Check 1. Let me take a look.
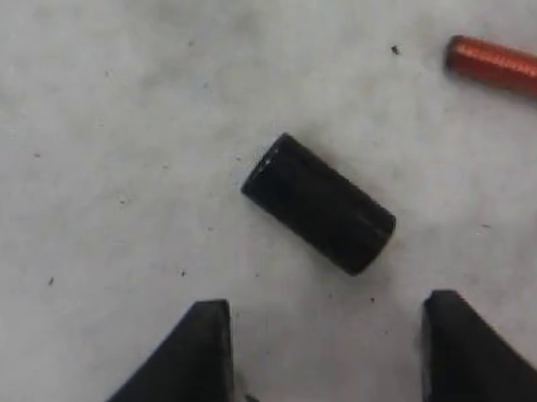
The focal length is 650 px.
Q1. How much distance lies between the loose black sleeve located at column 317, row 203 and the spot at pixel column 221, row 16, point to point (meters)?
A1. 0.048 m

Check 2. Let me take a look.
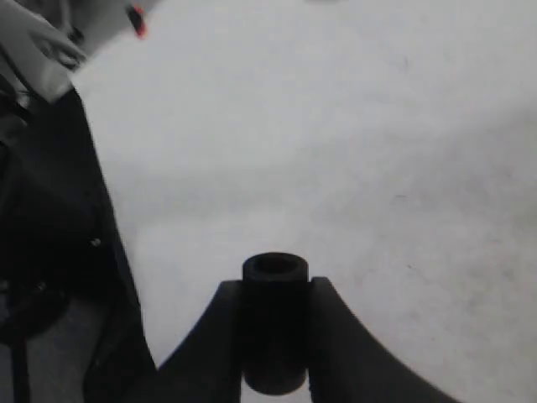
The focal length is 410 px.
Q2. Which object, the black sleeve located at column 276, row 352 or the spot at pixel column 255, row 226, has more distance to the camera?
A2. the spot at pixel column 255, row 226

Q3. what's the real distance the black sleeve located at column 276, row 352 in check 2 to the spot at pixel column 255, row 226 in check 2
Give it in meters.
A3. 0.179 m

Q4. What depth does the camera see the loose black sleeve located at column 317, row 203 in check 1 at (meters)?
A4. 0.145 m

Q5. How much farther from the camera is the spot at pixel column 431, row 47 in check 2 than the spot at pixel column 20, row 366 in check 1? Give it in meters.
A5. 0.097 m

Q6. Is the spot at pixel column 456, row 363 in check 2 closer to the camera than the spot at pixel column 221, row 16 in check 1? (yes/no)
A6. no

